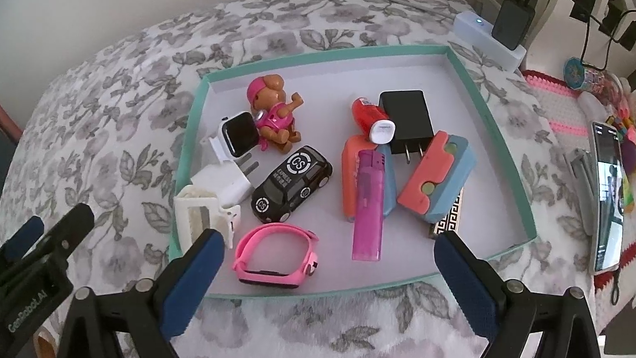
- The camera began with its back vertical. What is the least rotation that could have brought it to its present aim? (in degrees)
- 65 deg
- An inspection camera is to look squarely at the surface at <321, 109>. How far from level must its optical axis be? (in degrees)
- 90 deg
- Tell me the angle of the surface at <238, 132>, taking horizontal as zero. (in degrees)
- 65 deg
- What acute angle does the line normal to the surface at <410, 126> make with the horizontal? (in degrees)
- 84 deg
